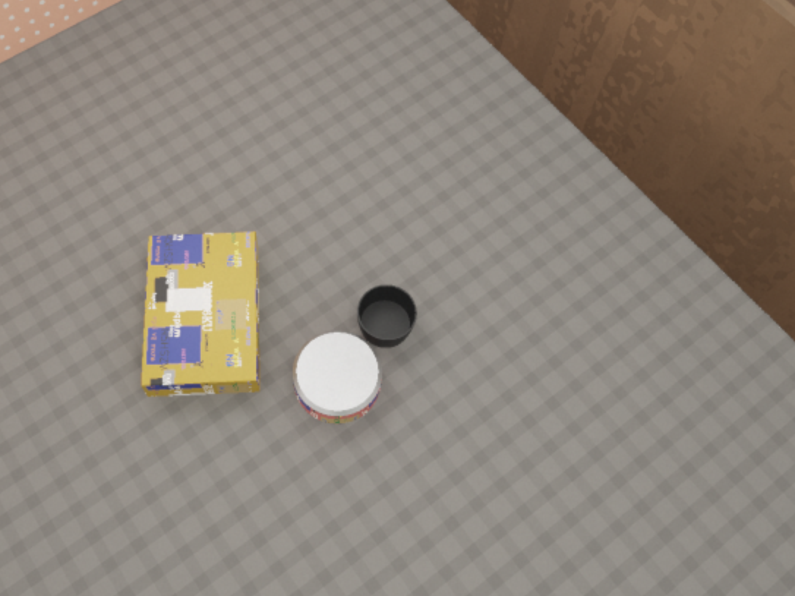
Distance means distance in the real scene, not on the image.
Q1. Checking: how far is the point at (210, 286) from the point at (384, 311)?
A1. 17.7 cm

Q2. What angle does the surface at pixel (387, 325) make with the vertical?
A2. 90 degrees

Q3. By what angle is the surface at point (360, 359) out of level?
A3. 0 degrees

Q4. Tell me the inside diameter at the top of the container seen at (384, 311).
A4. 5.5 cm

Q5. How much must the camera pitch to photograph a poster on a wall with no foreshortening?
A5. 66 degrees

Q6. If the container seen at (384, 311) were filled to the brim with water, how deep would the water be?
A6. 2.9 cm

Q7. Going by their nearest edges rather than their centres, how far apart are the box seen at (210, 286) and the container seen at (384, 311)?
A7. 9.8 cm

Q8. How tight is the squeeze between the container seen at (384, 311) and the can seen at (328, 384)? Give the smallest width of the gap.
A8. 0.6 cm

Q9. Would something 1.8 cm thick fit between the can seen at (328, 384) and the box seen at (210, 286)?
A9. yes

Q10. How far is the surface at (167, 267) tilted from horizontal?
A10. 0 degrees

